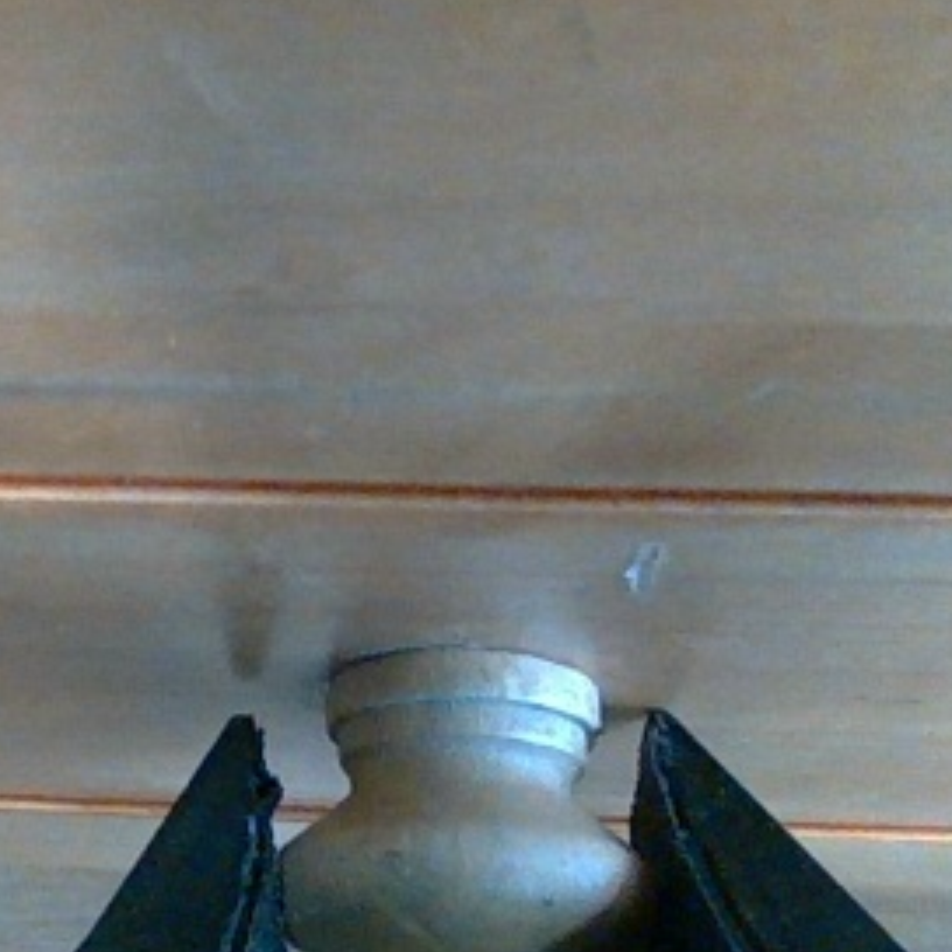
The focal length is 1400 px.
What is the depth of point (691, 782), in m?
0.086
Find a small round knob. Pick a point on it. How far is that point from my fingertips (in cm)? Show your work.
Where the fingertips would meet: pixel (416, 753), depth ≈ 10.0 cm
Small round knob: pixel (463, 876), depth ≈ 8.2 cm
Forward = object depth - fingertip depth = 8.2 - 10.0 = -1.8 cm
Right of the fingertips ≈ 0.1 cm
Down from the fingertips ≈ 0.3 cm
Straight-line distance = √(forward² + right² + down²) = √((-1.8)² + 0.1² + 0.3²) = 1.8 cm
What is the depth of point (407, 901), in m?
0.082
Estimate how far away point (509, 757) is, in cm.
8.6
